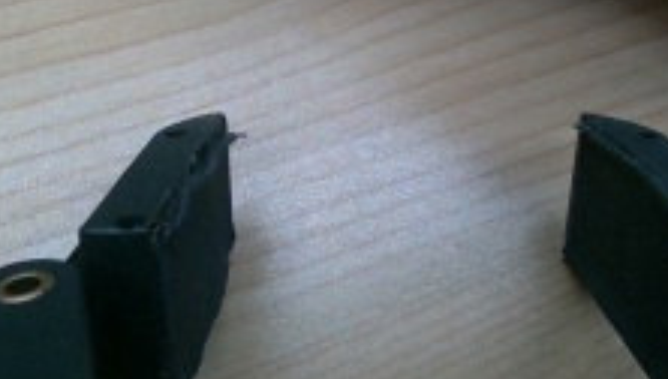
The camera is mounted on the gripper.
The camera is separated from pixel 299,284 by 108 millimetres.
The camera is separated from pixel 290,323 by 105 millimetres.
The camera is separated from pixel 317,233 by 111 millimetres.
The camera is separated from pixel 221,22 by 131 millimetres.
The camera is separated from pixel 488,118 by 120 millimetres.
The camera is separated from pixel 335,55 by 127 millimetres.
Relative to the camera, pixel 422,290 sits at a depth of 107 millimetres.
